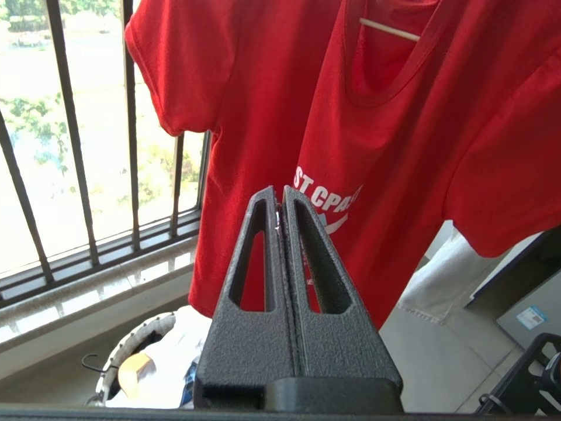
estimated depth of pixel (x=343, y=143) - 43.0 cm.
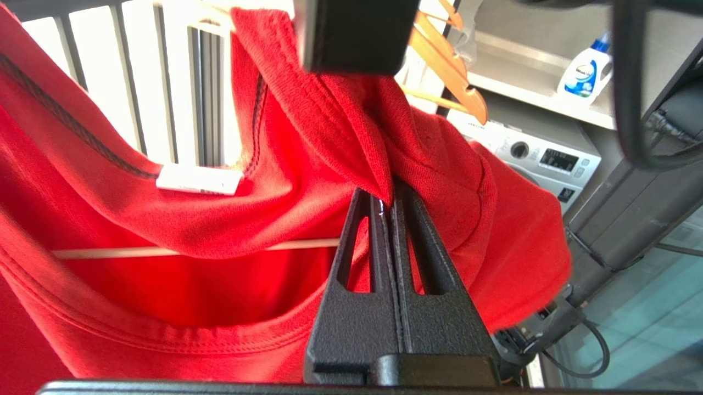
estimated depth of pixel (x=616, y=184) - 51.5 cm.
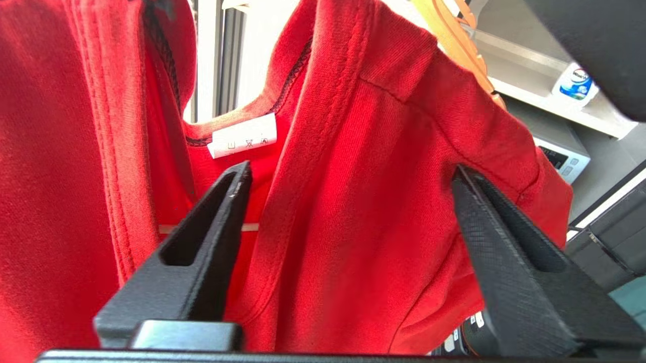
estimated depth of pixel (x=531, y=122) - 106.6 cm.
